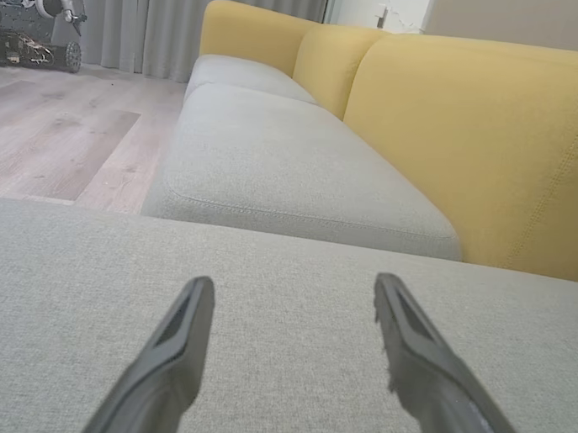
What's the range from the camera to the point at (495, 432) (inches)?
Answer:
I'd estimate 2.4 in.
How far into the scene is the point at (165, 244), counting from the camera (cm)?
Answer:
Looks like 40.3 cm.
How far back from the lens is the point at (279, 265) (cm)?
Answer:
It's about 40.6 cm away.
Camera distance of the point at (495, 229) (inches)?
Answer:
It's 29.0 in away.
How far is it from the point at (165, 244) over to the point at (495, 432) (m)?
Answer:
0.375 m or so.
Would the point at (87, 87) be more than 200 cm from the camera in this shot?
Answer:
yep
